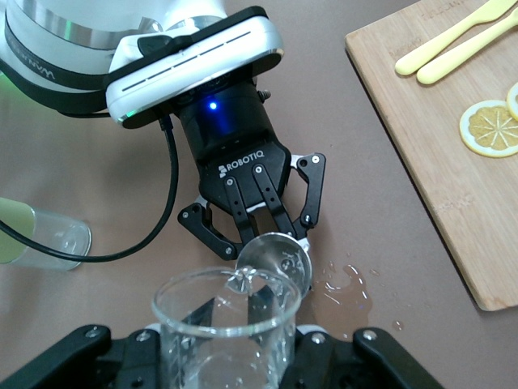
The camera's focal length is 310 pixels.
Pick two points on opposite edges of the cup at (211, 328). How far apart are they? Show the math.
Actual size ≈ 4.6 cm
Endpoints: (160, 328), (295, 328)
Apparent size = 295 - 160 = 135 px
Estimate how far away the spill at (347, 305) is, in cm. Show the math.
Actual size ≈ 5.9 cm
Endpoints: (317, 281), (367, 320)
Apparent size = √((367 - 317)² + (320 - 281)²) = 63 px
Distance from the camera = focal length · actual size / apparent size = 310 · 5.9 / 63 = 29.0 cm
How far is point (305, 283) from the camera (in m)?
0.20
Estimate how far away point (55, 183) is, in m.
0.49
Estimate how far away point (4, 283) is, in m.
0.46
